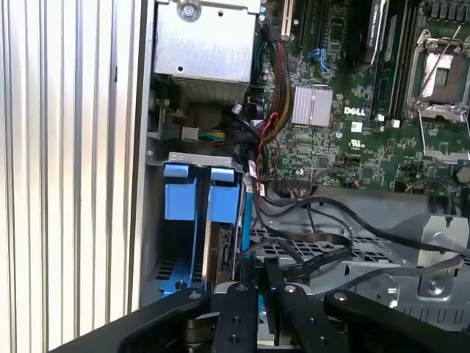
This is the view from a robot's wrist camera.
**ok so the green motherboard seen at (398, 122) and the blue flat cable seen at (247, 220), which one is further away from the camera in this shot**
the green motherboard

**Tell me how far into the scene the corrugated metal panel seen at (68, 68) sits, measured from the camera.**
33.0 cm

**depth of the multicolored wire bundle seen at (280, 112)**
27.3 cm

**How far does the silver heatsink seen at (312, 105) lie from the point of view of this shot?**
33.1 cm

